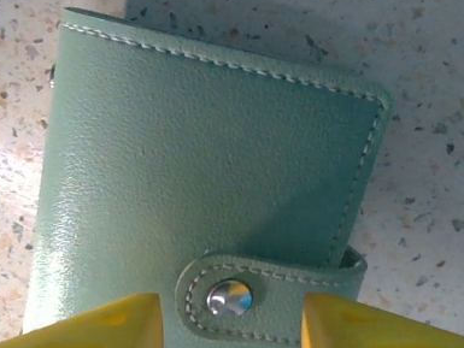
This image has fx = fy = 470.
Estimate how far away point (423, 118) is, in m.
0.116
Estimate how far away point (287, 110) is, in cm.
9.8
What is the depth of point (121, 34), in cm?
9.5
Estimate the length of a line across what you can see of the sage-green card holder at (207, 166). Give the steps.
True size ~ 7.7 cm
Opposite edges: (38, 205), (359, 255)
Size in pixels = sqrt((359 - 38)**2 + (255 - 205)**2) = 325 px
